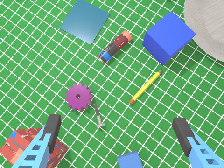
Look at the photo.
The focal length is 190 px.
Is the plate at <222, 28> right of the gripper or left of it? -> Should be right.
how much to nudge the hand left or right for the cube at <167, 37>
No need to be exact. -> 9 cm to the right.
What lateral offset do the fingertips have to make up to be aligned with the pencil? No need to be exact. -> 6 cm to the right, approximately.
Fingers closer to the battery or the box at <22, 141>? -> Nearer: the box
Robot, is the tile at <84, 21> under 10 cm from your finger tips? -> no
